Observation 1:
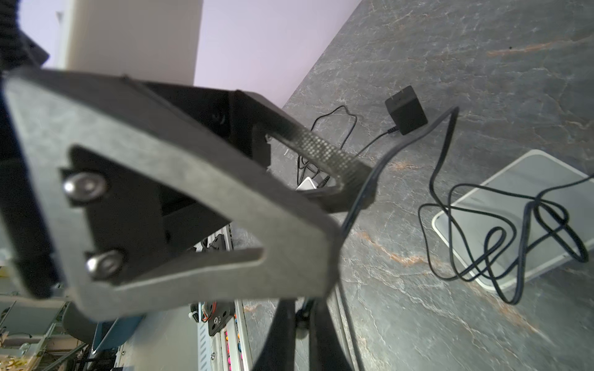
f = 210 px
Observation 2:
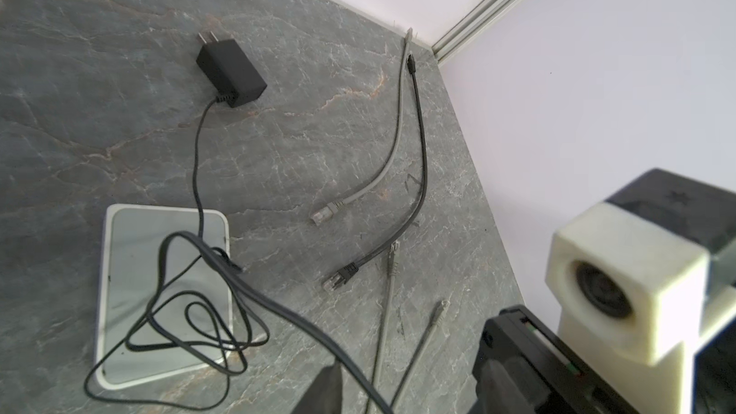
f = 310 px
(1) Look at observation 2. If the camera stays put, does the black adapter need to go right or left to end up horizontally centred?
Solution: right
